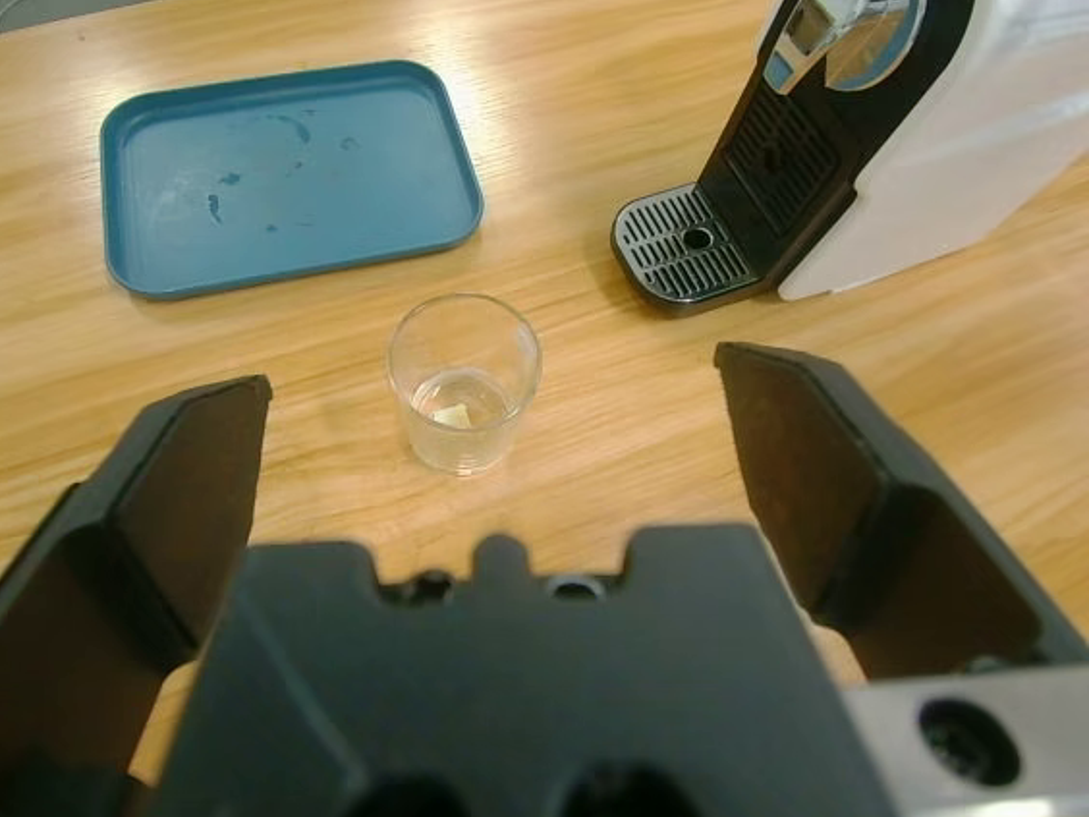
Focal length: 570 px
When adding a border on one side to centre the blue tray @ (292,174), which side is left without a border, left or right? right
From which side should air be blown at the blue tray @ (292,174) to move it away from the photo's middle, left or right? right
